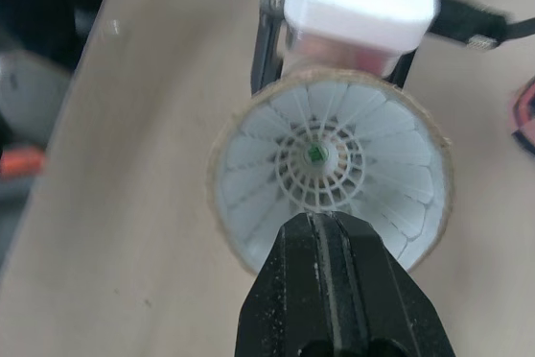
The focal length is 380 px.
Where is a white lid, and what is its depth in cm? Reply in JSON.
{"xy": [351, 0], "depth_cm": 10.7}
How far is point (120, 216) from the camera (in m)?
0.221
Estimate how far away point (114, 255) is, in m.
0.213
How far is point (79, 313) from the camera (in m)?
0.202
